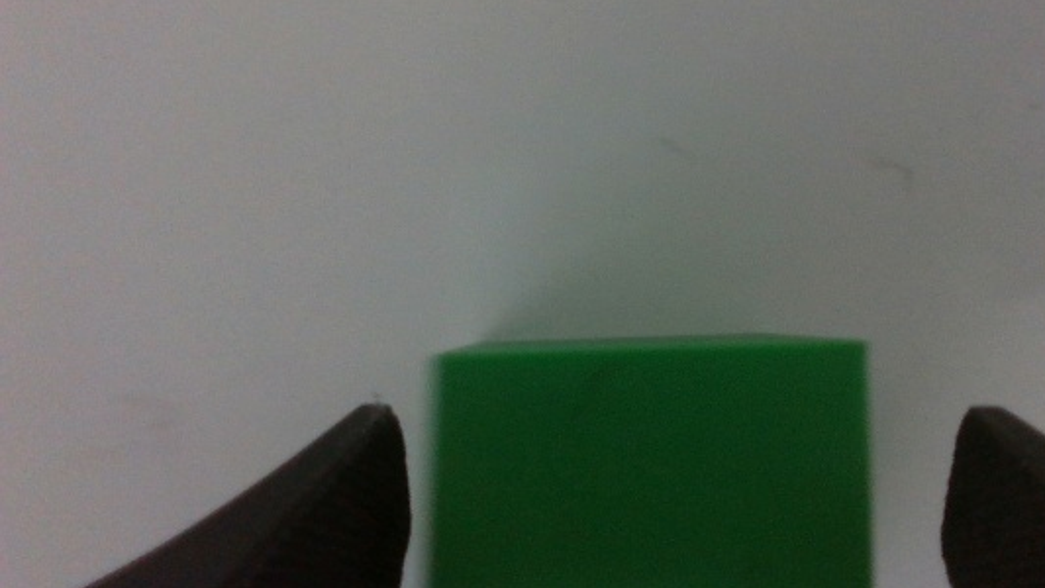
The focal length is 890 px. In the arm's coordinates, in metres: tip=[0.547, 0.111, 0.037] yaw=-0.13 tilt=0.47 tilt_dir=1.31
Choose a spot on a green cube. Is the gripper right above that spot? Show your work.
Green cube: at (651, 465)
Spot straight below the gripper: (677, 477)
Error right in the image ≈ -0.005 m
Error up in the image ≈ 0.003 m
Image right, in the arm's axes = (cos(yaw), sin(yaw)) = (cos(-0.13), sin(-0.13)) = (0.992, -0.130)
Image up, in the arm's axes = (-sin(yaw), cos(yaw)) = (0.130, 0.992)
Move = error right · image right + error up · image up = -0.005 · (0.992, -0.130) + 0.003 · (0.130, 0.992) = (-0.005, 0.004) m
Target = tip + move = (0.547, 0.111) + (-0.005, 0.004) = (0.542, 0.115) m
Distance to move = √((-0.005)² + 0.004²) = 0.006 m
Lined up (within 0.02 m)? 0.006 < 0.02, so yes
